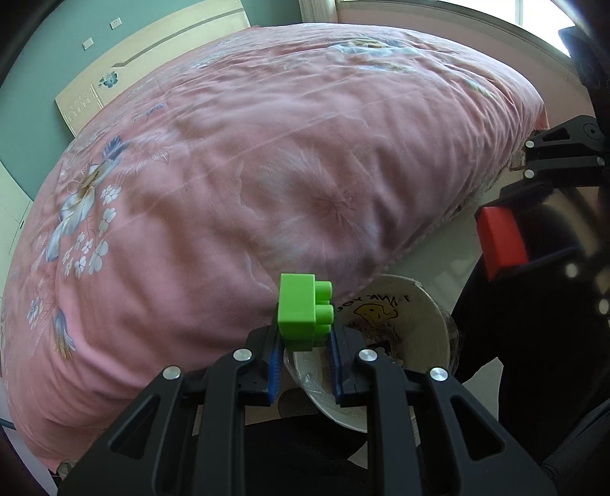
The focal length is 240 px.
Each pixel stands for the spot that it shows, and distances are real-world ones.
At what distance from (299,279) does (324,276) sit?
9.0 centimetres

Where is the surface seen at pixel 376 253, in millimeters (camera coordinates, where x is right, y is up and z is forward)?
(64, 0, 212)

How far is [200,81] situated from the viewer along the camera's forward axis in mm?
357

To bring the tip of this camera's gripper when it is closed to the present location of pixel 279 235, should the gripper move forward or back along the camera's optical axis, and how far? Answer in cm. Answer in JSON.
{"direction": "forward", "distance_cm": 2.8}

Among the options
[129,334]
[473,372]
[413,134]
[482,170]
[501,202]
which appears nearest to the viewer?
[501,202]

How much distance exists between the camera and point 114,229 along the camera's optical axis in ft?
0.486

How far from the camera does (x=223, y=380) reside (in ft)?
0.207

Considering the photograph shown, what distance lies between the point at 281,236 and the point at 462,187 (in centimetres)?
23.0

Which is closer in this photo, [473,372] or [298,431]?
[298,431]

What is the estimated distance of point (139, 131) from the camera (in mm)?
279

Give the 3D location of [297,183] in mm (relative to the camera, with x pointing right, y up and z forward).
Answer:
(-7, 49, 159)

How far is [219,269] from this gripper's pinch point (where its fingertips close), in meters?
0.065

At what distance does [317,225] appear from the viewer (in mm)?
167

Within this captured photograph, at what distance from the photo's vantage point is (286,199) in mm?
158

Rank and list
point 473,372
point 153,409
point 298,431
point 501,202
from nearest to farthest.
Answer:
point 153,409 → point 501,202 → point 298,431 → point 473,372

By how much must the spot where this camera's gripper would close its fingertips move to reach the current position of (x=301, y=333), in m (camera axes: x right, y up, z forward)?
(-0.002, 0.003, -0.041)

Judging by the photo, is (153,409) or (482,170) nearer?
(153,409)

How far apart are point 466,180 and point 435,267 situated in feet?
1.716

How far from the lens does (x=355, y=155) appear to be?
0.166 meters

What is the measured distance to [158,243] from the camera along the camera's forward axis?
14.3 cm

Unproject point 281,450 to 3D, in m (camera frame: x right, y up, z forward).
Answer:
(-0.033, -0.242, 0.211)

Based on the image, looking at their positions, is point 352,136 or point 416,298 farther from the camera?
point 416,298

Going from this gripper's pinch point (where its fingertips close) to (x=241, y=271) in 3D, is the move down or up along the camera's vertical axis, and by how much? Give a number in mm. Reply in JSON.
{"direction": "up", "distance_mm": 23}

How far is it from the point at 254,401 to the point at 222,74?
528 mm

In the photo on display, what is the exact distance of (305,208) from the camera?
16.2cm

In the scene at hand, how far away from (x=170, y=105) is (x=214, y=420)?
18.17 inches

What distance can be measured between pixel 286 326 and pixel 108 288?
154 mm
